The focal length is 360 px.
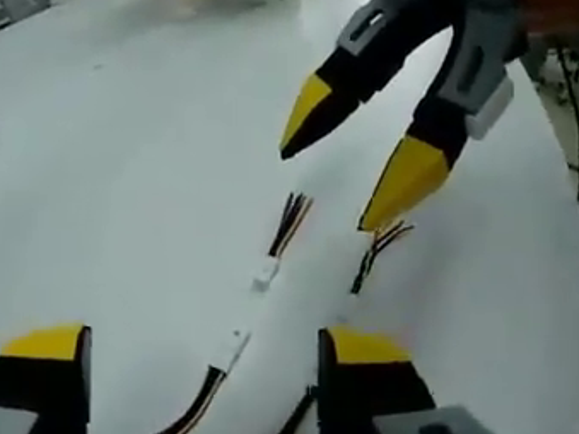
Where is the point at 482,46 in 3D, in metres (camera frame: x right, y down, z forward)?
(0.100, -0.076, 0.145)

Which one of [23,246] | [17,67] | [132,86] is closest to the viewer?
[23,246]

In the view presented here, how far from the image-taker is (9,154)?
0.905 ft

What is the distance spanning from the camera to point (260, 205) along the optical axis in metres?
0.256

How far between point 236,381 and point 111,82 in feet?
1.256

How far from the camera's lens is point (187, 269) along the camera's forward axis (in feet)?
0.704

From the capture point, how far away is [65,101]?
35.1cm

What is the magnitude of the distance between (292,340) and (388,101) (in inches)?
11.15

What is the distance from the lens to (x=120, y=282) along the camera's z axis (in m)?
0.202

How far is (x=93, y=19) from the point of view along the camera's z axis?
0.607 metres

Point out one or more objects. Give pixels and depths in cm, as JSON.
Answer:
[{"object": "white connector", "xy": [262, 275], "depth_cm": 21.2}, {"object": "white table", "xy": [60, 183], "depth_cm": 25.6}]

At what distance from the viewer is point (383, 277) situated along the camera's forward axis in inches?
8.65

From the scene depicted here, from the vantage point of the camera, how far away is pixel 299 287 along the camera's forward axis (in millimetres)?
212

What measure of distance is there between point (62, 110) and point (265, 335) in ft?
1.112

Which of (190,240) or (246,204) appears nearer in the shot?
(190,240)

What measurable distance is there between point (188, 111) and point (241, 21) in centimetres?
31.6

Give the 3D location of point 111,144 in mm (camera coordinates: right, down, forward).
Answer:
(-161, -64, 295)

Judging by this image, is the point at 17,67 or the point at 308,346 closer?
the point at 308,346
